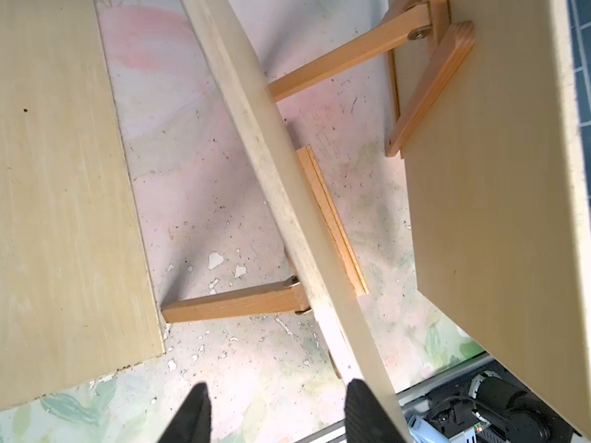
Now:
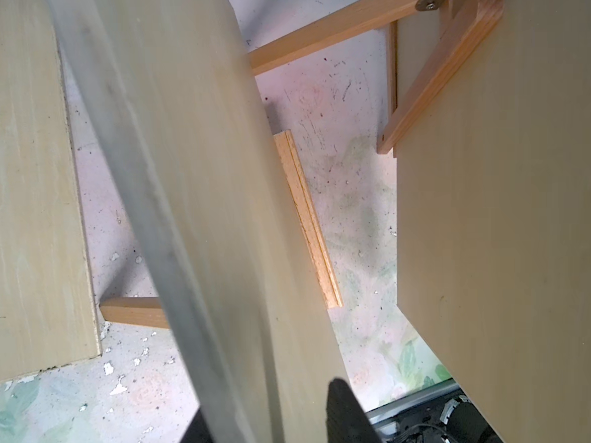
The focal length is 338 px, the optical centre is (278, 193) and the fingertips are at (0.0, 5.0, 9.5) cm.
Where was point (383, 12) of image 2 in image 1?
[381, 44]
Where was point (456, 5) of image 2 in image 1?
[440, 34]
